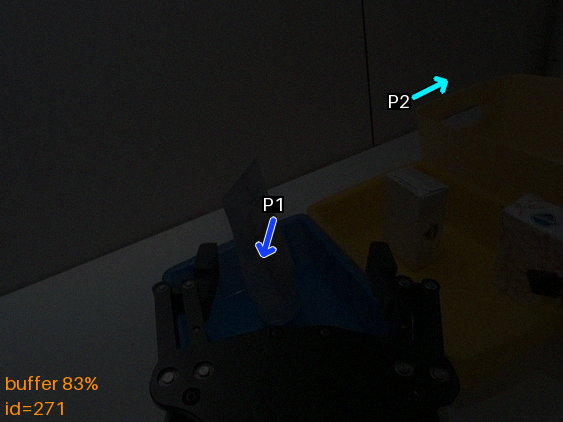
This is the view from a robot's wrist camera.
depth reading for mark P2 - 27.4in.
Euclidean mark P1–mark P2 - 23.5in.
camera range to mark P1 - 12.7in.
